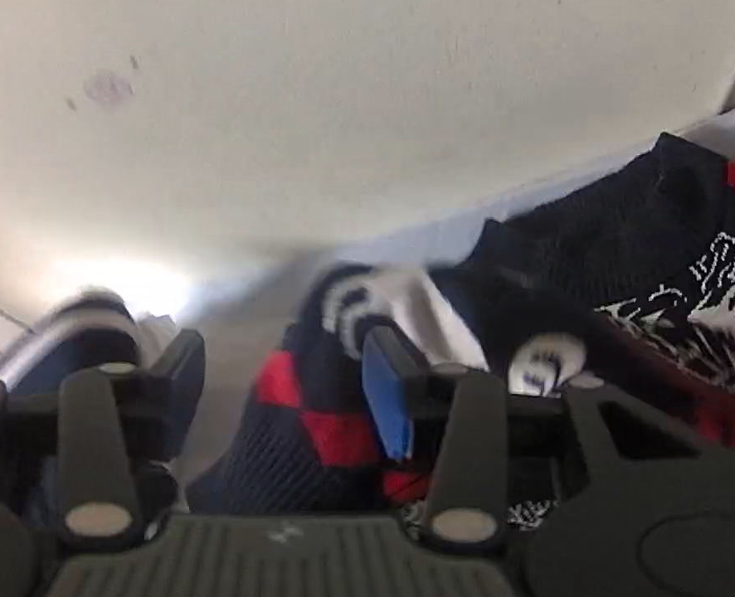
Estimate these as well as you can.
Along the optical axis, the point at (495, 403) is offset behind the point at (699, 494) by 26 mm.
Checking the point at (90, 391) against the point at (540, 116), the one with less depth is the point at (90, 391).
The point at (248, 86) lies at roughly 300 mm from the camera.
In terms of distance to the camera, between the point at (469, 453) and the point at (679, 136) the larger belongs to the point at (679, 136).
